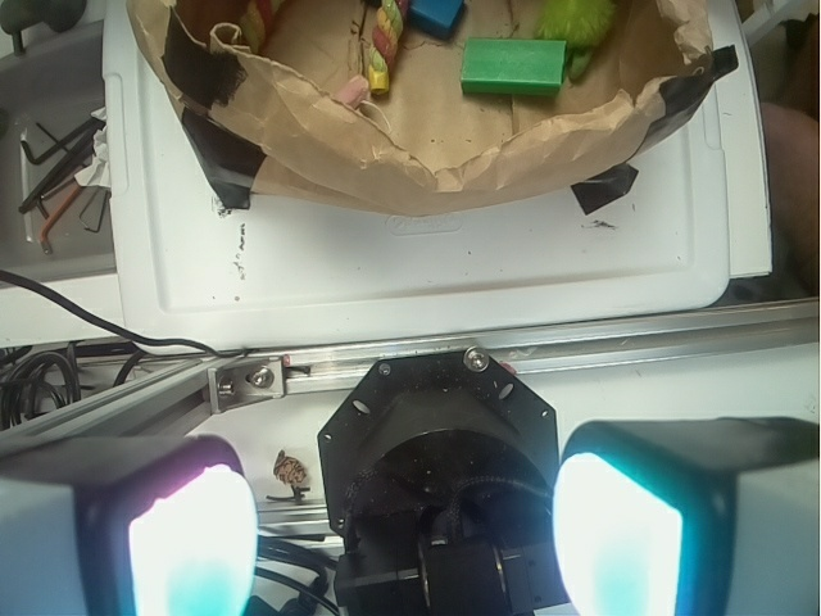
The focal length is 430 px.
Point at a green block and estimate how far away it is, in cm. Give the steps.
Pixel: (497, 64)
Edges: (463, 65), (563, 68)
Apparent size = sqrt((563 - 463)^2 + (68 - 65)^2) = 100 px
Physical size: about 6.4 cm
Depth = focal length * physical size / apparent size = 430 * 6.4 / 100 = 27.5 cm
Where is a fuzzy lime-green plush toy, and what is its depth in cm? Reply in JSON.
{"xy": [580, 22], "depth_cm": 25.3}
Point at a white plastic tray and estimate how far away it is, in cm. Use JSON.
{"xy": [289, 272], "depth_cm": 30.2}
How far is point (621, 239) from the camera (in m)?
0.289
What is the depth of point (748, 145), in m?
0.284
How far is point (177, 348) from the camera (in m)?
0.318
